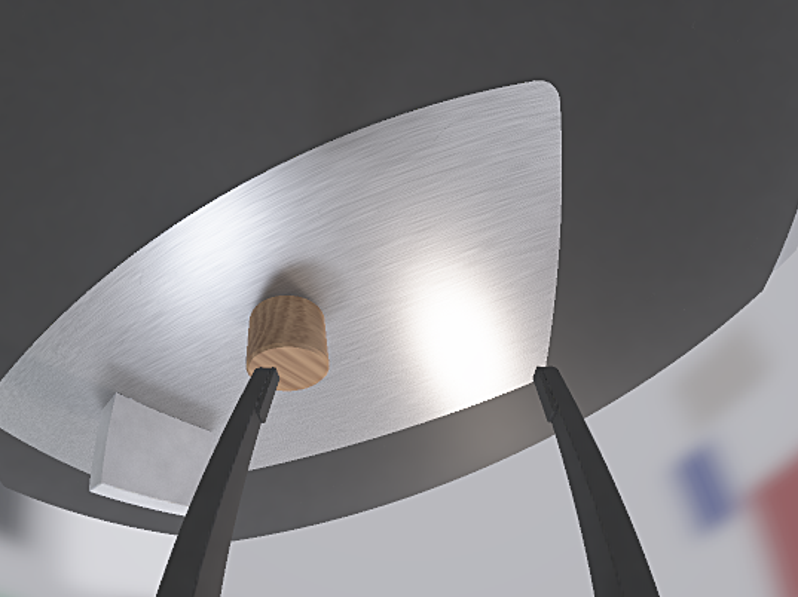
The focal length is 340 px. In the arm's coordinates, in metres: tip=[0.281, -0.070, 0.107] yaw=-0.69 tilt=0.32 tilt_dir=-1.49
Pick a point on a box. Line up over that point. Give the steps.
Box: at (147, 456)
Where the gripper would land: (369, 235)
Error right in the image ≈ -0.187 m
Error up in the image ≈ -0.118 m
Image right, in the arm's axes = (cos(yaw), sin(yaw)) = (cos(-0.69), sin(-0.69)) = (0.771, -0.637)
Image up, in the arm's axes = (-sin(yaw), cos(yaw)) = (0.637, 0.771)
Move = error right × image right + error up × image up = -0.187 × (0.771, -0.637) + (-0.118) × (0.637, 0.771) = (-0.219, 0.028) m
Target = tip + move = (0.281, -0.070) + (-0.219, 0.028) = (0.062, -0.042) m
Length of the move = √((-0.219)² + 0.028²) = 0.221 m
Lined up already (within 0.02 m)? 0.221 ≥ 0.02, so no
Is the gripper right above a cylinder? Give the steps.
Cylinder: at (289, 342)
Where the gripper would land: (369, 235)
Error right in the image ≈ -0.043 m
Error up in the image ≈ -0.026 m
Image right, in the arm's axes = (cos(yaw), sin(yaw)) = (cos(-0.69), sin(-0.69)) = (0.771, -0.637)
Image up, in the arm's axes = (-sin(yaw), cos(yaw)) = (0.637, 0.771)
Move = error right × image right + error up × image up = -0.043 × (0.771, -0.637) + (-0.026) × (0.637, 0.771) = (-0.050, 0.007) m
Target = tip + move = (0.281, -0.070) + (-0.050, 0.007) = (0.231, -0.063) m
Length of the move = √((-0.050)² + 0.007²) = 0.050 m
Lined up (within 0.02 m)? 0.050 ≥ 0.02, so no
